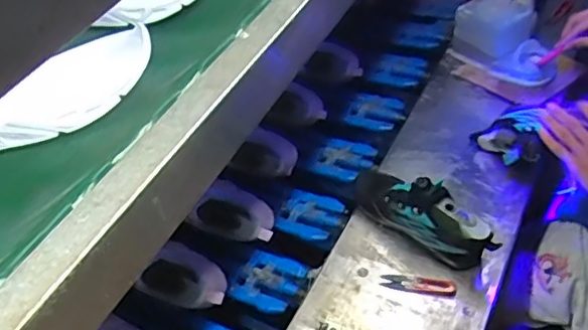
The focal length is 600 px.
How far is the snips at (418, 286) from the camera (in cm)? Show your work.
Edge pixels: (380, 283), (456, 291)
True span: about 10.5 cm
Apparent span = sqrt((456 - 380)^2 + (291 - 283)^2) = 76 px
Depth = focal length * true span / apparent span = 600 * 10.5 / 76 = 82.9 cm
